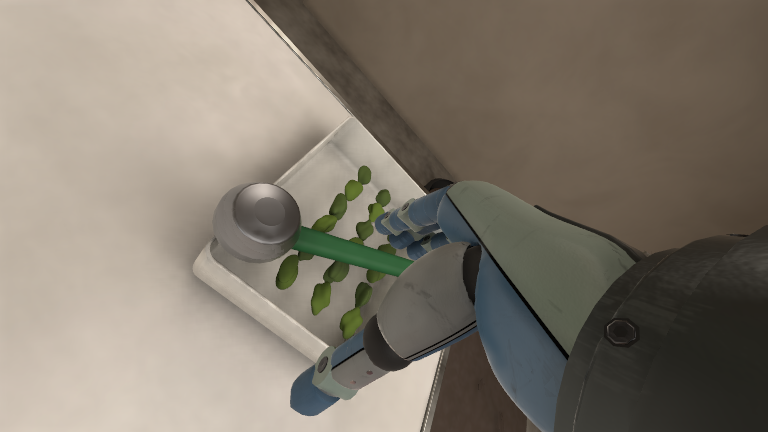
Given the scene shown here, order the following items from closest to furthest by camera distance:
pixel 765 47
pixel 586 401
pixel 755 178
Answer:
pixel 586 401 → pixel 765 47 → pixel 755 178

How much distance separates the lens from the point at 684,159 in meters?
1.51

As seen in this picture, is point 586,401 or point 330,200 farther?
point 330,200

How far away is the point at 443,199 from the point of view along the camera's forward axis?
112 millimetres

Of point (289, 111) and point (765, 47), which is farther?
point (765, 47)

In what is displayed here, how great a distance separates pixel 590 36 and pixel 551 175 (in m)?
0.78

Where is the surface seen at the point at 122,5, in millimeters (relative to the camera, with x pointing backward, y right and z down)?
(-321, -293, -236)

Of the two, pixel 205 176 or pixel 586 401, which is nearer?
pixel 586 401

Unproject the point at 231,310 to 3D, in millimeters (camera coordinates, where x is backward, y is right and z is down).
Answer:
(-283, -150, 93)

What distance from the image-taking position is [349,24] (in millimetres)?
1723

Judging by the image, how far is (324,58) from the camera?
1690 millimetres

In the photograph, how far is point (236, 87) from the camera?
0.38m

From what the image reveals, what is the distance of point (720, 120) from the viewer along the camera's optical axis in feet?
4.46

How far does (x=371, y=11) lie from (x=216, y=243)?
181.2 cm

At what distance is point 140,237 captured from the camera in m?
0.26

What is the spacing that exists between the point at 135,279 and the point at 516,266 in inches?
12.10

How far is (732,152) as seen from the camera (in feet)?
4.66

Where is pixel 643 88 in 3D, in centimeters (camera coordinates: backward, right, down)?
(-139.3, 126.1, -62.0)

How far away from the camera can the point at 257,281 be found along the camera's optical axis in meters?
0.30

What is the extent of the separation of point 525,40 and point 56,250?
1.81 metres

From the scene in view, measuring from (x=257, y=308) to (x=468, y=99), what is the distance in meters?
1.79

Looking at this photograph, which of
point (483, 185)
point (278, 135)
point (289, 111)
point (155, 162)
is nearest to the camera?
point (483, 185)

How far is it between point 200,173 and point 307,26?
1.77 meters
